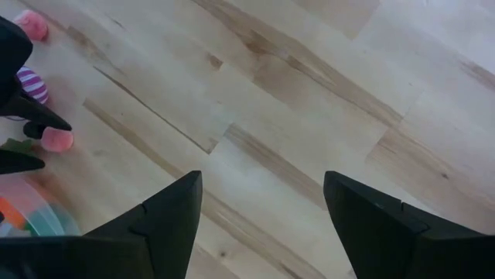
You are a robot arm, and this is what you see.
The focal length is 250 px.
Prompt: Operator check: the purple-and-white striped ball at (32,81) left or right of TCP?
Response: The purple-and-white striped ball at (32,81)? left.

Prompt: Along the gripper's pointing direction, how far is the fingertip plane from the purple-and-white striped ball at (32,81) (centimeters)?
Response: 17.0 centimeters or so.

